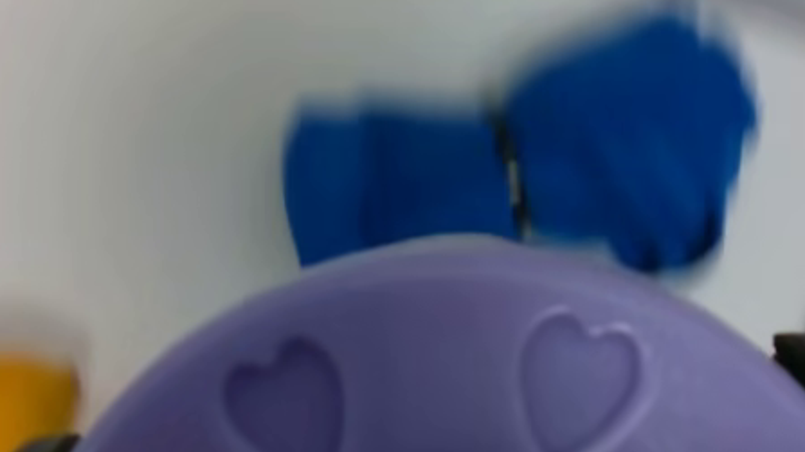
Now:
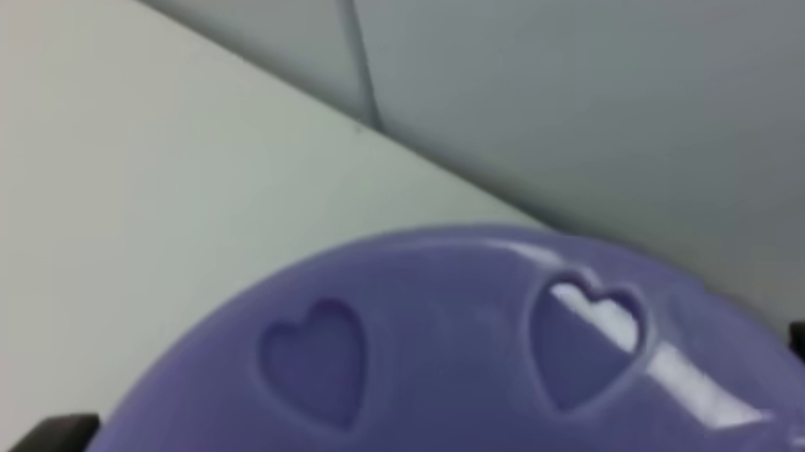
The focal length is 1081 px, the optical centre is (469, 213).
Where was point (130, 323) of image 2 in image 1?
out of view
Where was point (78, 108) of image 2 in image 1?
out of view
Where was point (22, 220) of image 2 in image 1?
out of view
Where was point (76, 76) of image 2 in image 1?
out of view
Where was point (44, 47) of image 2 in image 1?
out of view
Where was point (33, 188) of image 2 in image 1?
out of view
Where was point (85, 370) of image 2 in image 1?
out of view
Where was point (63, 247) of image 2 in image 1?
out of view
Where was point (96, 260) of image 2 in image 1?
out of view
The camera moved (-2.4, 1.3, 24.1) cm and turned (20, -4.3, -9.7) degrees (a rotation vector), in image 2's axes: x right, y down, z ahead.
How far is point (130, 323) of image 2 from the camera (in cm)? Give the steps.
Same point in image 1: out of view, so can't triangulate
Estimated depth ≈ 20.8 cm
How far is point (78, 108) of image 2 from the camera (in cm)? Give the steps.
Same point in image 1: out of view, so can't triangulate
Estimated depth ≈ 25.0 cm
